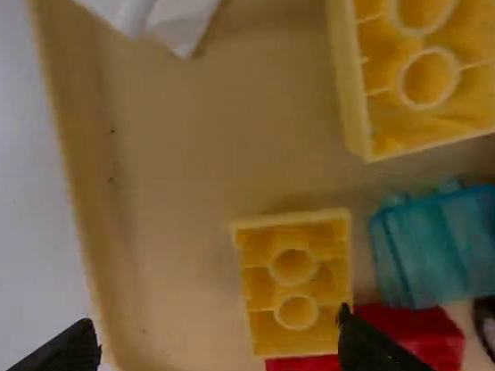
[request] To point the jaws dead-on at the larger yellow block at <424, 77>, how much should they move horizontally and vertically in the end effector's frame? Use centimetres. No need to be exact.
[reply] Right 5 cm, up 6 cm.
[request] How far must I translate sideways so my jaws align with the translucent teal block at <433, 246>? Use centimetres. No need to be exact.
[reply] Right 7 cm.
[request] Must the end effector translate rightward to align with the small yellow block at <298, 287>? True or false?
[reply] True.
